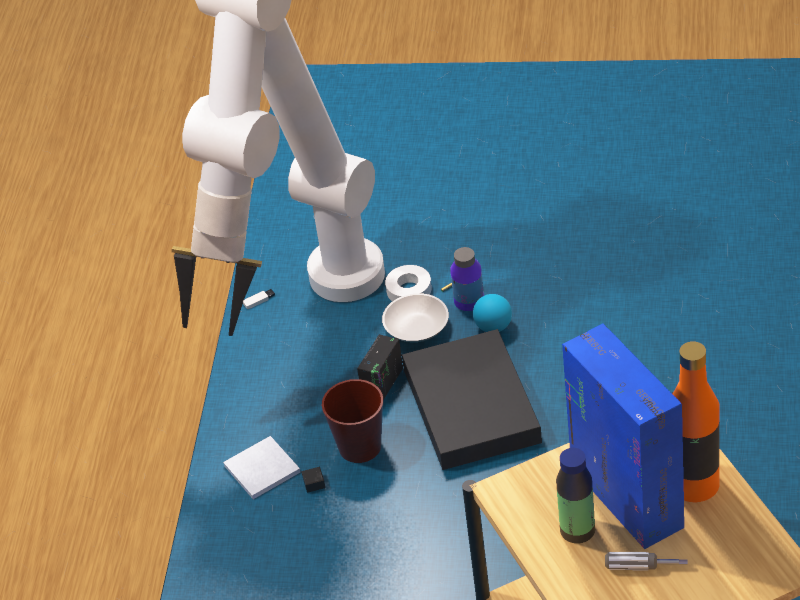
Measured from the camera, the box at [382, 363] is 3.2 m away.
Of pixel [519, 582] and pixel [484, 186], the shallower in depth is pixel [519, 582].
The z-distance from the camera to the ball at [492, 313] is 3.2 m.
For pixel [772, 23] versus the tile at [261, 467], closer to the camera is the tile at [261, 467].
